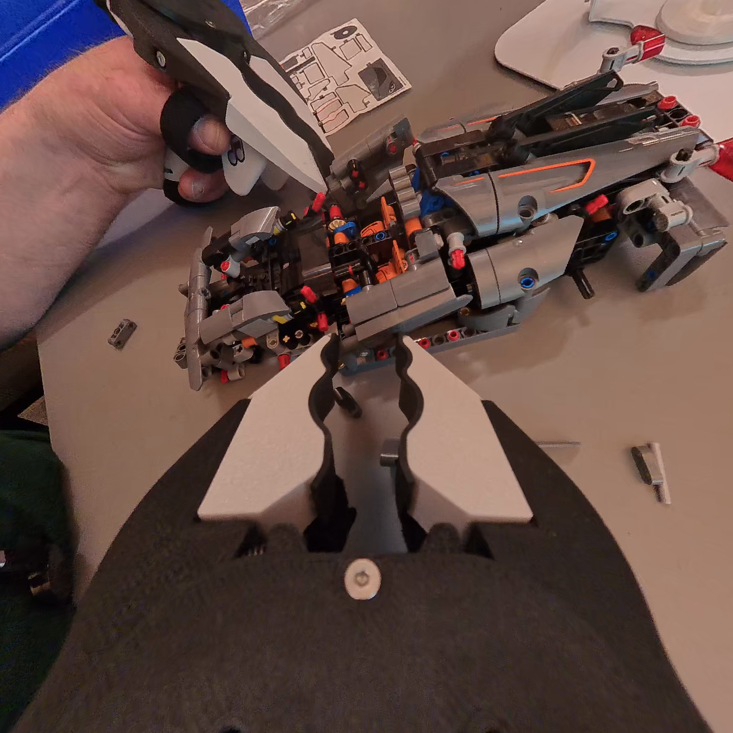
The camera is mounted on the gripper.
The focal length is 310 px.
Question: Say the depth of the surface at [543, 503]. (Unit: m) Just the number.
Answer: 0.065

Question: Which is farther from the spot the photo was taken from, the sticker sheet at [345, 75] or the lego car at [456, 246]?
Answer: sticker sheet

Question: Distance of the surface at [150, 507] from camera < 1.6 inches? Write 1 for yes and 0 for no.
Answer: 0

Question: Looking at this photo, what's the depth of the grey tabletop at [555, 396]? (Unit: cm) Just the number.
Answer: 14.9

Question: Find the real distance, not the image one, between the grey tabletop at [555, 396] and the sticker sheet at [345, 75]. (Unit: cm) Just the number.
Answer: 33.7

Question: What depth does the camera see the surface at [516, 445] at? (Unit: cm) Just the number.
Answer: 7.9

